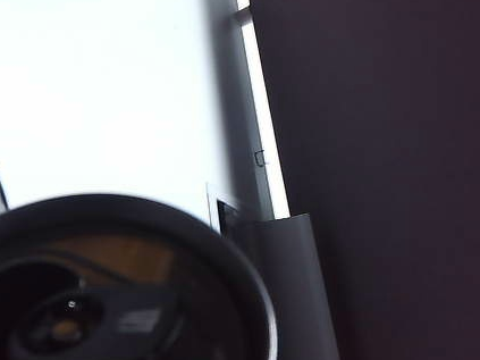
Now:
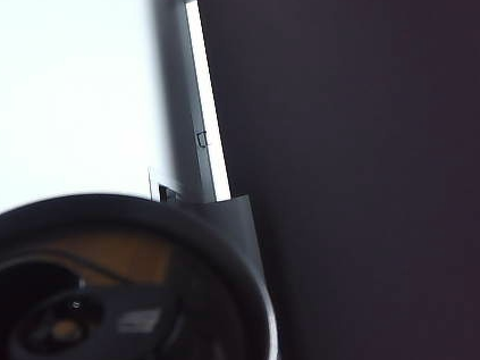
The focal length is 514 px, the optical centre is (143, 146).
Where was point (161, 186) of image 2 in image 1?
[219, 202]
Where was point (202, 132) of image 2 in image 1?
[260, 151]
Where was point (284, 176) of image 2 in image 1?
[345, 194]
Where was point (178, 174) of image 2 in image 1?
[236, 191]
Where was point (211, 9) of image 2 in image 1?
[266, 27]
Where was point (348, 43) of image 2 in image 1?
[410, 59]
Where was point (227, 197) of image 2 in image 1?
[286, 215]
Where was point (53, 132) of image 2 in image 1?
[116, 142]
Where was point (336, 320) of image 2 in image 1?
[404, 343]
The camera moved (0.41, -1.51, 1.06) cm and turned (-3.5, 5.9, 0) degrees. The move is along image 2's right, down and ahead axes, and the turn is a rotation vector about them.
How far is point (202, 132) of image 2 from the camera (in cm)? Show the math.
Match in image 1: (260, 151)
Lens distortion: small
Corrected for the turn = (260, 151) rotated by (3.5, -5.9, 0) degrees = (206, 120)
Disparity in y = 120 − 132 = -12 px
Pixels from centre = 120 − 146 = -26 px
Depth = (focal length × move down − pixels from centre × move ahead) ÷ disparity = (514 × (-1.51) − (-26) × 1.06) ÷ (-12) = (-776.14 − (-27.56)) ÷ (-12) = -748.58 ÷ (-12) = 62.4 cm
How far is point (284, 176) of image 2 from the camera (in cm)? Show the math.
Match in image 1: (345, 194)
Lens distortion: small
Corrected for the turn = (345, 194) rotated by (3.5, -5.9, 0) degrees = (285, 161)
Disparity in y = 161 − 176 = -15 px
Pixels from centre = 161 − 146 = 15 px
Depth = (focal length × move down − pixels from centre × move ahead) ÷ disparity = (514 × (-1.51) − 15 × 1.06) ÷ (-15) = (-776.14 − 15.9) ÷ (-15) = -792.04 ÷ (-15) = 52.8 cm
